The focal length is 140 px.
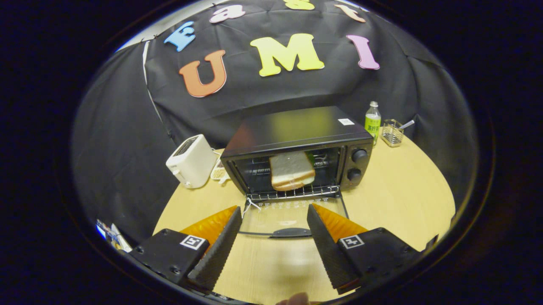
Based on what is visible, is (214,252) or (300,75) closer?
(214,252)

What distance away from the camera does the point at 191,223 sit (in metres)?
0.345

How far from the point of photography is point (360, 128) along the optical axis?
25.0 cm

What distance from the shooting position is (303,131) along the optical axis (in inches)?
11.15

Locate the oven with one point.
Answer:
(297, 148)

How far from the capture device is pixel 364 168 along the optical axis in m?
0.272

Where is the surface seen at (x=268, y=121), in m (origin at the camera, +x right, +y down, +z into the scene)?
(-0.017, -0.115, 0.368)

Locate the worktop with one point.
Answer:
(403, 199)

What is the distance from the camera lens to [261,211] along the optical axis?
0.352m

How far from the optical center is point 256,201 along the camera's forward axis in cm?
36.4

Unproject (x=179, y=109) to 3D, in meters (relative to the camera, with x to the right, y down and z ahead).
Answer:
(-0.598, -0.344, 0.665)

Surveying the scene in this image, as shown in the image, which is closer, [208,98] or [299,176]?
[299,176]

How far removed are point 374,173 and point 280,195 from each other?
12.11 inches

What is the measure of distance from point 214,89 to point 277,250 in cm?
83.8

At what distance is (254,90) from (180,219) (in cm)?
73.9

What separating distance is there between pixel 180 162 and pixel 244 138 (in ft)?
0.898

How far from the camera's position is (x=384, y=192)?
0.287 metres

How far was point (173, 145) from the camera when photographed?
2.668ft
